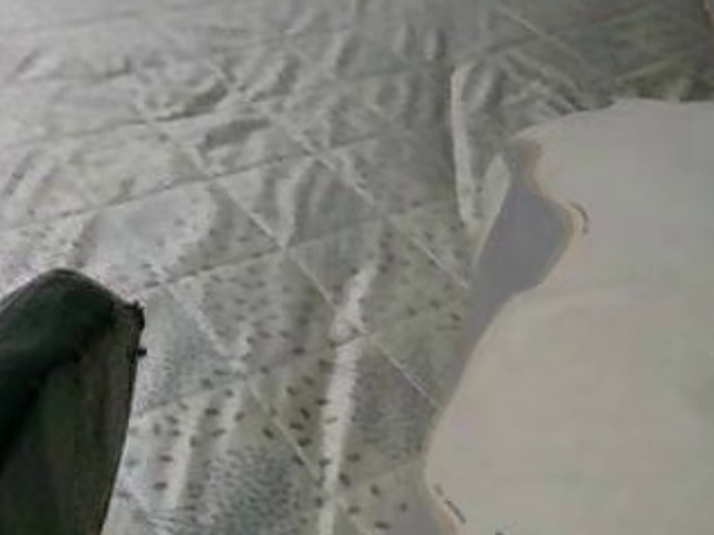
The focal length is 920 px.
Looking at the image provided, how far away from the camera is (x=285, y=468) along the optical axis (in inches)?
20.53

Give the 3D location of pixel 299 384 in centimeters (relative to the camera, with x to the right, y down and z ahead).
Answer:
(-3.6, 7.3, 57.1)

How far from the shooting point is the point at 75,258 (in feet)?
2.058

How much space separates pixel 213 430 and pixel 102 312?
0.457 m

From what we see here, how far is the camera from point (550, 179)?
22.23 inches

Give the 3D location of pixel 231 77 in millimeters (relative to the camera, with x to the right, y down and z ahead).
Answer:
(-115, -173, 848)

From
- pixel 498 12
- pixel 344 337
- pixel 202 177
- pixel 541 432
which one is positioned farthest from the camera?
pixel 498 12

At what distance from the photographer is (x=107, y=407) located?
0.092 meters

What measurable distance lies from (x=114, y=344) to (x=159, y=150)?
2.212 ft

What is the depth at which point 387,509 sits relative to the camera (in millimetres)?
513

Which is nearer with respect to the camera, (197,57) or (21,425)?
(21,425)

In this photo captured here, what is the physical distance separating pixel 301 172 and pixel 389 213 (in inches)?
3.20

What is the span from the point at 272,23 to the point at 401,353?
465 mm

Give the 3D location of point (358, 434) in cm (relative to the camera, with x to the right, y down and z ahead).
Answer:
(0.1, 10.0, 54.9)

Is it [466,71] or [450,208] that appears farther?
[466,71]

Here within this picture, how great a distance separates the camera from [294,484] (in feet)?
1.688

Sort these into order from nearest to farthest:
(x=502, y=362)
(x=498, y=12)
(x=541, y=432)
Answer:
(x=541, y=432) < (x=502, y=362) < (x=498, y=12)

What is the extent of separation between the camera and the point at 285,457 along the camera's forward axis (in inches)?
20.80

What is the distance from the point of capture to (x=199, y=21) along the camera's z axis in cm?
92.3

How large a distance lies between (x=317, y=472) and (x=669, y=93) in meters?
0.614

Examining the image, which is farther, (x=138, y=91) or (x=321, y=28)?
(x=321, y=28)

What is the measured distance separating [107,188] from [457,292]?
0.892ft

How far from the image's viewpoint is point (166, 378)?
55.9 centimetres
